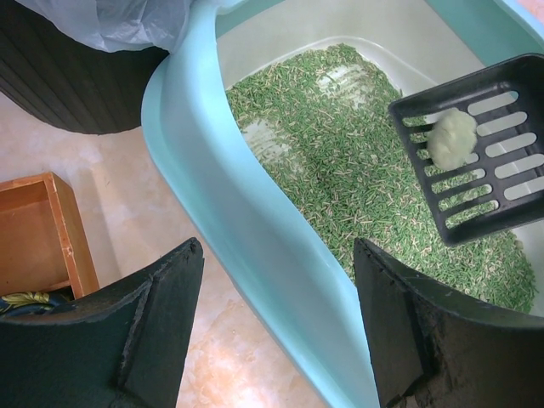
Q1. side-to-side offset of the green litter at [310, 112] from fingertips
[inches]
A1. Right: 1.4in.

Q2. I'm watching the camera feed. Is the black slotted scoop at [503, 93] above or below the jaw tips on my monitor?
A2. Above.

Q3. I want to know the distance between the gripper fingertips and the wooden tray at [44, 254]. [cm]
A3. Approx. 23.9cm.

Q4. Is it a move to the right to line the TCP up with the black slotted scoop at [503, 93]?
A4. Yes.

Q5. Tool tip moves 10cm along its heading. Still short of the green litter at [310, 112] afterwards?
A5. Yes.

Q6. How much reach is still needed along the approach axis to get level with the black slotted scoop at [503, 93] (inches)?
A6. Approx. 4.6in.

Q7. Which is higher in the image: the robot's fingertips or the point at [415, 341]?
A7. The robot's fingertips.

